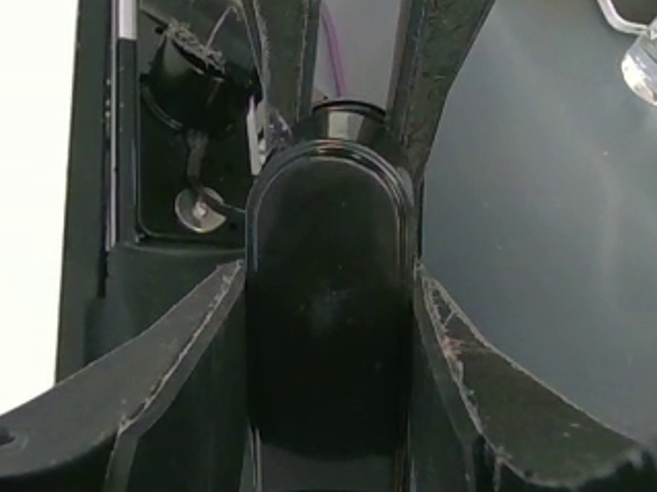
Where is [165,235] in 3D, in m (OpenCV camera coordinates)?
(-0.090, -0.006, 0.454)

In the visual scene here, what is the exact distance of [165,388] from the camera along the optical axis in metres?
0.089

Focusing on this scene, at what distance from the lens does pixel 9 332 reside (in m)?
0.404

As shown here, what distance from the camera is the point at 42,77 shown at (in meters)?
0.478

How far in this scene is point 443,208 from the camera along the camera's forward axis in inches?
22.31

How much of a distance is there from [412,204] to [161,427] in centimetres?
6.3

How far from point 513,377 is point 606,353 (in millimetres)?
508

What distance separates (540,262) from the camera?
0.582m

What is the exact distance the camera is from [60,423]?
0.078 m

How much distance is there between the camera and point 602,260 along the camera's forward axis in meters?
0.610

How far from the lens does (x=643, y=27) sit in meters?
0.766

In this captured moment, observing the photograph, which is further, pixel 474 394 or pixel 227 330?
pixel 227 330

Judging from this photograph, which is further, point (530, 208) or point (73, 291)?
point (530, 208)

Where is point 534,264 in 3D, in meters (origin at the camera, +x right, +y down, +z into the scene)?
(0.148, 0.013, 0.578)

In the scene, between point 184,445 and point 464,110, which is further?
point 464,110

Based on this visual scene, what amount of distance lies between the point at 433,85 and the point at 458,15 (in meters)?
0.014

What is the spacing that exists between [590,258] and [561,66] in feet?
0.639

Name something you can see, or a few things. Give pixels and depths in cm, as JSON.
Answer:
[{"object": "stapler", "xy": [330, 252], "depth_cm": 12.8}]
